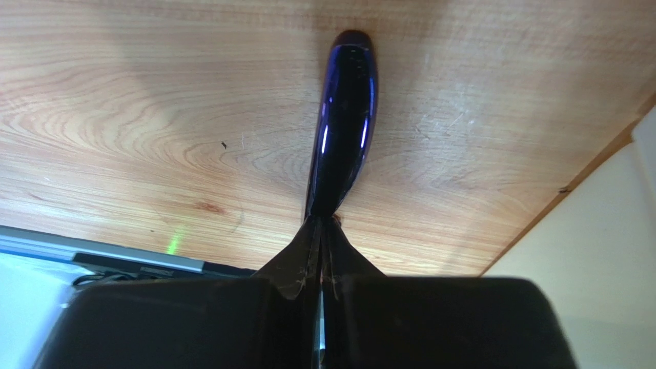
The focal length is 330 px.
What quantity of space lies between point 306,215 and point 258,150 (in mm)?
40

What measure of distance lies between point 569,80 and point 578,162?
0.04 meters

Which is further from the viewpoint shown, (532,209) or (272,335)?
(532,209)

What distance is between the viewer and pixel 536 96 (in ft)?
0.27

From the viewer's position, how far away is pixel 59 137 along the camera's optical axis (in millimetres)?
140

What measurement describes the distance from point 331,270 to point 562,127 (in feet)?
0.24

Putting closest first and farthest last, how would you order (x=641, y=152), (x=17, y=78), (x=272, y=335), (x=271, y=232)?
(x=272, y=335), (x=641, y=152), (x=17, y=78), (x=271, y=232)

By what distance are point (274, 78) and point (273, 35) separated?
0.046 feet

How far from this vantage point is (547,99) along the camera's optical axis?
81 mm

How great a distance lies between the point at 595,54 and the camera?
6.9 centimetres

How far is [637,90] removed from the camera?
0.07 m

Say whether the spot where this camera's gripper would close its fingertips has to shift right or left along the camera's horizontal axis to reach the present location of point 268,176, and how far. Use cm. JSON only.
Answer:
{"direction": "left", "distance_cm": 2.3}

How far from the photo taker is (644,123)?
0.08 metres

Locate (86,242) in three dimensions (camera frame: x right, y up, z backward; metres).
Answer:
(-0.234, -0.058, -0.323)

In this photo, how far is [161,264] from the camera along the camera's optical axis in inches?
12.49

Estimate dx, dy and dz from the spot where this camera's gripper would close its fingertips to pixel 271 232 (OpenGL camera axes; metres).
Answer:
(-0.030, -0.012, -0.047)

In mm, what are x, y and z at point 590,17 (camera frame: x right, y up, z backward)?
(51, 32, -63)

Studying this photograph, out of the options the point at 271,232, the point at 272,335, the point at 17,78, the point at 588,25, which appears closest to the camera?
the point at 272,335

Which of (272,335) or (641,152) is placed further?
(641,152)

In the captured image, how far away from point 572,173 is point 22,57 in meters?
0.17

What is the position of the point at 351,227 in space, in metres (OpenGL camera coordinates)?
(0.014, -0.022, -0.168)

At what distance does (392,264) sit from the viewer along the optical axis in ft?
0.68

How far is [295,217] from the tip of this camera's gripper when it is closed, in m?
0.03

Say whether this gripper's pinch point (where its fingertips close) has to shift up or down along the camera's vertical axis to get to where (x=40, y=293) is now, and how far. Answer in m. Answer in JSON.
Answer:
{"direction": "down", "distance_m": 0.165}

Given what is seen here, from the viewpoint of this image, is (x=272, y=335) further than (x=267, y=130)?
No

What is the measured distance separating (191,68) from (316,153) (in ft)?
0.15

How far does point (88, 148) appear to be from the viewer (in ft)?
0.48
